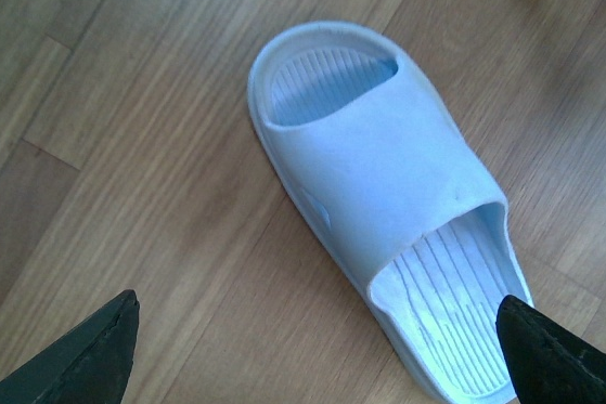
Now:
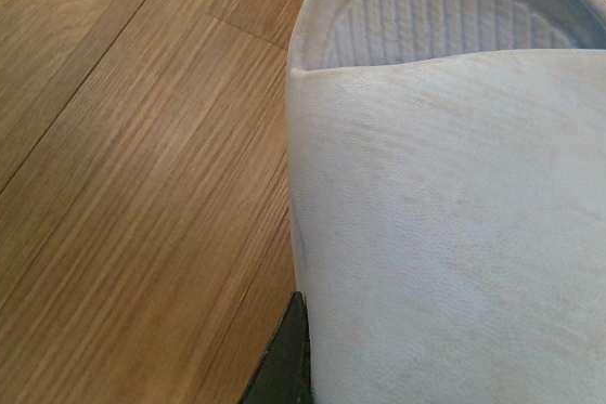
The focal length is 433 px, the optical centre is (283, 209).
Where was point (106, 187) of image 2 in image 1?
[202, 7]
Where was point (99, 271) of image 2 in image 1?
[197, 90]
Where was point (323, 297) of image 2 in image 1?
moved
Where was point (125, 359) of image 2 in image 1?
[221, 170]
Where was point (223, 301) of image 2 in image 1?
hidden
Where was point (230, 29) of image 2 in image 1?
out of view
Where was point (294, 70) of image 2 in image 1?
moved
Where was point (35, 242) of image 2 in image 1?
[138, 56]
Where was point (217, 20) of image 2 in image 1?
out of view
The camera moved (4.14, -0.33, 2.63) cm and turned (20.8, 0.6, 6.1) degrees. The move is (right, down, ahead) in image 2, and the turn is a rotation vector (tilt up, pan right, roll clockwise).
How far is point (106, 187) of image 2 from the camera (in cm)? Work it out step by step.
In image 1: (202, 7)
Lens distortion: small
Without the rotation = (202, 7) rotated by (-20.8, -0.6, -6.1) degrees = (193, 185)
Disparity in x = 193 − 106 = 87 px
Pixels from centre = 193 − 283 = -90 px
Depth = (focal length × move right − pixels from centre × move ahead) / disparity = (433 × 4.14 − (-90) × 2.63) / 87 = (1792.62 − (-236.7)) / 87 = 2029.32 / 87 = 23.3 cm
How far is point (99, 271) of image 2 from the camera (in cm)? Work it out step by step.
In image 1: (197, 90)
Lens distortion: small
Without the rotation = (197, 90) rotated by (-20.8, -0.6, -6.1) degrees = (191, 260)
Disparity in x = 191 − 99 = 92 px
Pixels from centre = 191 − 283 = -92 px
Depth = (focal length × move right − pixels from centre × move ahead) / disparity = (433 × 4.14 − (-92) × 2.63) / 92 = (1792.62 − (-241.96)) / 92 = 2034.58 / 92 = 22.1 cm
